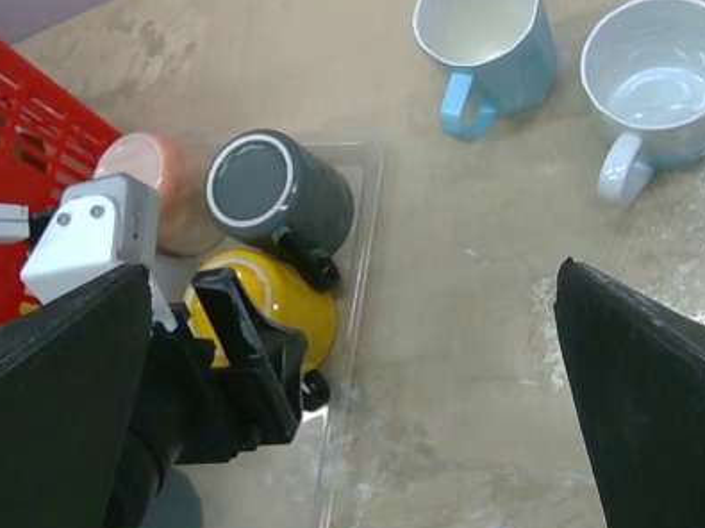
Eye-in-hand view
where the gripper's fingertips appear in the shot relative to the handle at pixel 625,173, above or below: below
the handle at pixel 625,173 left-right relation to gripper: right
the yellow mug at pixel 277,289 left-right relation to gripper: left
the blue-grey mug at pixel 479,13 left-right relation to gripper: right
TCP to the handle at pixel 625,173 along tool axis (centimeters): 19
